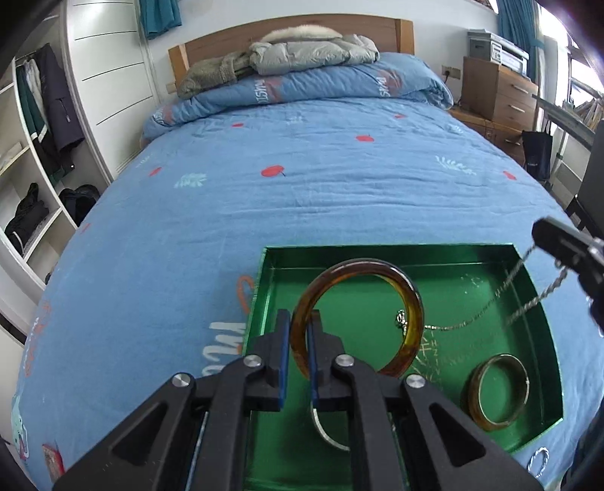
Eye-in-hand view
So is pixel [327, 431] further from the camera than 10 centimetres, would you say? True or false? true
Distance of pixel [274, 372] from the lens? 7.3 centimetres
Judging by depth only, is pixel [191, 175] nearer to the viewer than pixel [268, 88]? True or false? true
